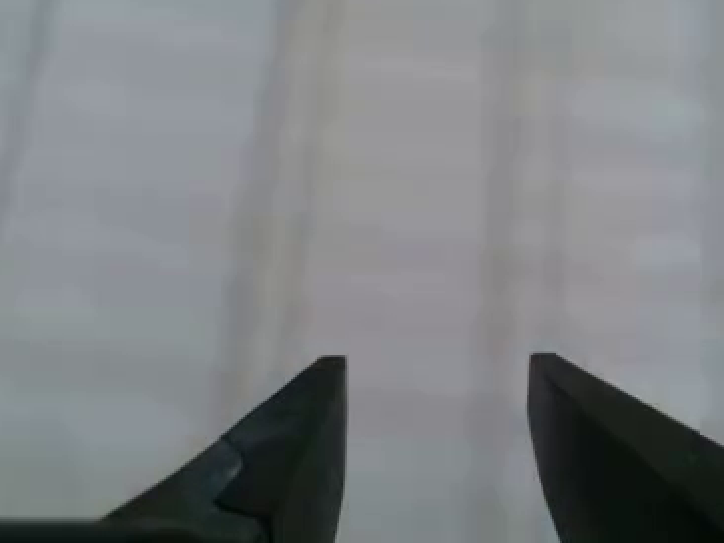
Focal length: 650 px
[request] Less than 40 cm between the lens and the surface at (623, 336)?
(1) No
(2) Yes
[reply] 2
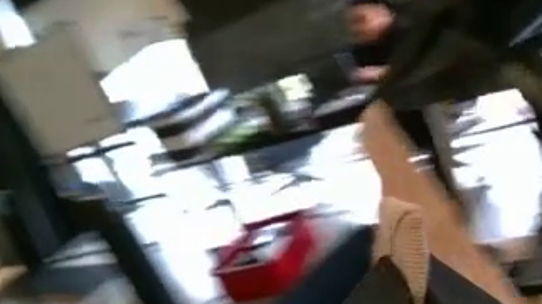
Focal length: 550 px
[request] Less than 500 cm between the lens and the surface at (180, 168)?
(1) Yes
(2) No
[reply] 1
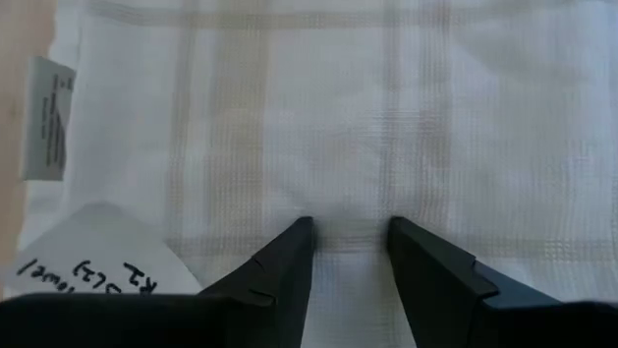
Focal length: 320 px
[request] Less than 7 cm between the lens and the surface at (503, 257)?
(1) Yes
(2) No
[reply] 2
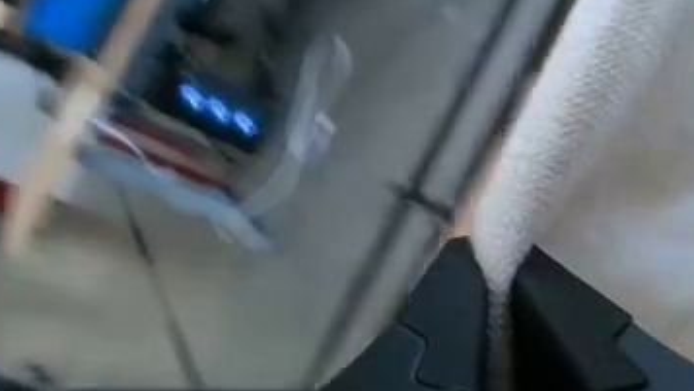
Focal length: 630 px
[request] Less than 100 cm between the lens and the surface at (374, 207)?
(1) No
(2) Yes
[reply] 1
